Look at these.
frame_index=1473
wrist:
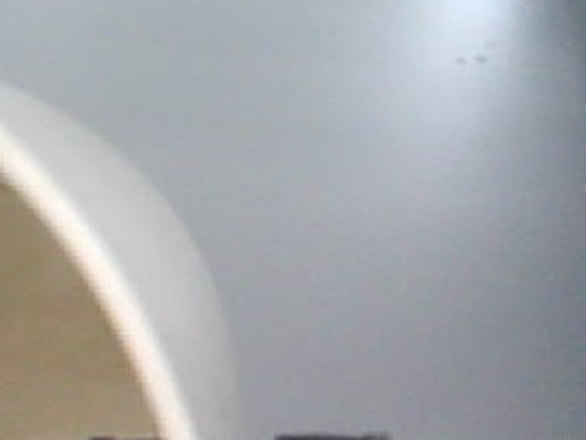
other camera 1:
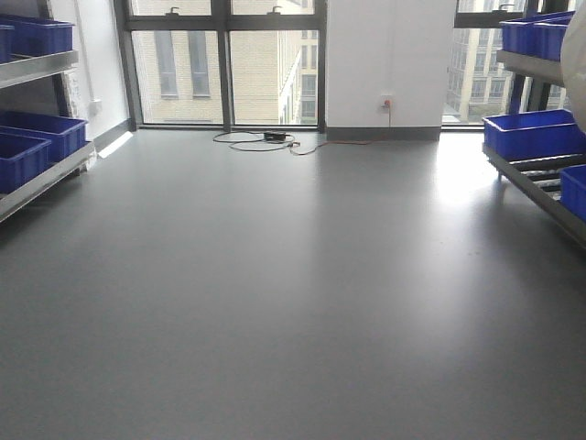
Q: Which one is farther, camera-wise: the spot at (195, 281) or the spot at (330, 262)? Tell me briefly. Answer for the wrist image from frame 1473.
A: The spot at (330, 262) is the more distant one.
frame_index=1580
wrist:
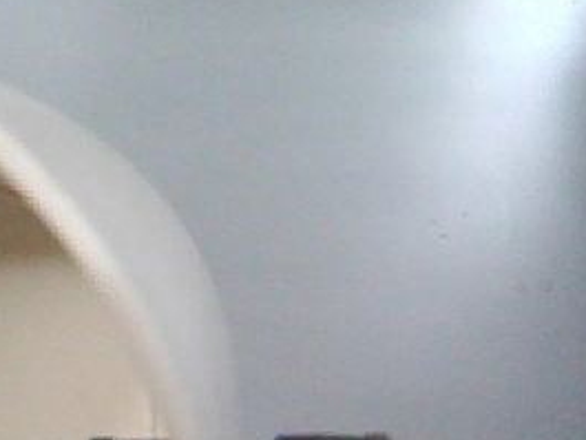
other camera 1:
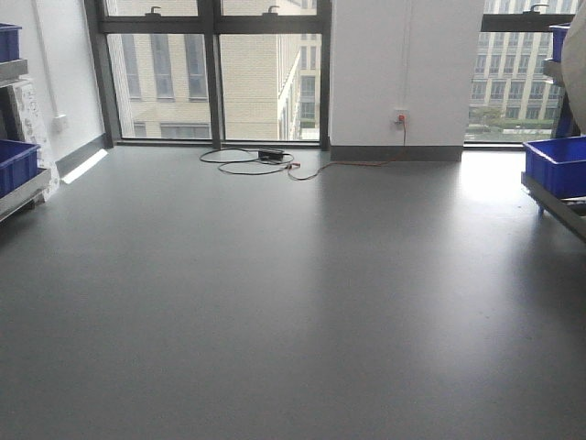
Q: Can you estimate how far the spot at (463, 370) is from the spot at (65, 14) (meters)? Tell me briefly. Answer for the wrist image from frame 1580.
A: Best guess: 0.97 m.
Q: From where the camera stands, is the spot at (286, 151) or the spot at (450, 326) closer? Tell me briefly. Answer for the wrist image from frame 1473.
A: Pretty sure it's the spot at (450, 326).
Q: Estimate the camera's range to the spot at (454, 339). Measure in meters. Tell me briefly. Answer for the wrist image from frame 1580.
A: Roughly 1.43 m.
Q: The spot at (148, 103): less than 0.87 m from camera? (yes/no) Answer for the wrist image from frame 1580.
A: No
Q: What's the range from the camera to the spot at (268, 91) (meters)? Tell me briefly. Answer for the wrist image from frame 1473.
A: About 1.76 m from the camera.
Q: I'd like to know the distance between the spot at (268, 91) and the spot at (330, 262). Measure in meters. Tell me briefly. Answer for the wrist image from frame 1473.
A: ~0.39 m
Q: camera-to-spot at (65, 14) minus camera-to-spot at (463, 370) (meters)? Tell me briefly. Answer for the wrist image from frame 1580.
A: By about 0.52 m.
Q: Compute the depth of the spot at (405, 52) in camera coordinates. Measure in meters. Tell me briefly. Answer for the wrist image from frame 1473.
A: About 1.86 m from the camera.
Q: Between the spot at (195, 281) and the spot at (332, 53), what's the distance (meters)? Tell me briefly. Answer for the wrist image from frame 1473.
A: Looks like 1.75 m.
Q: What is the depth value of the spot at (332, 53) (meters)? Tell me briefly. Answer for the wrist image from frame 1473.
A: The spot at (332, 53) sits about 1.85 m away.
